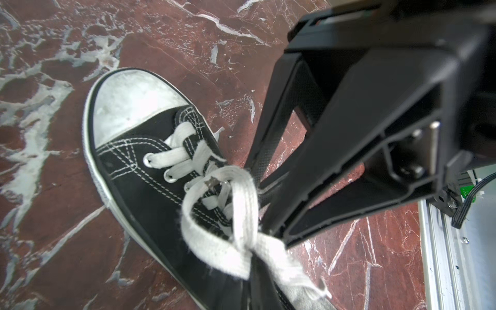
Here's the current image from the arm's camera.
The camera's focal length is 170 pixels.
**Question:** Would the gripper's fingertips stop short of the shoe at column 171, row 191 on a forward move of 1 inch? Yes or no?
**Answer:** Yes.

**Question:** hey, is the scuffed white toe cap at column 133, row 94 to the right of the gripper right now? Yes or no?
**Answer:** No.

**Question:** Horizontally in the frame, is the hand to the right or left of the shoe?
**Answer:** right

**Question:** To get the shoe to the scuffed white toe cap at column 133, row 94, which way does it have to go in the frame: down or up?
**Answer:** up

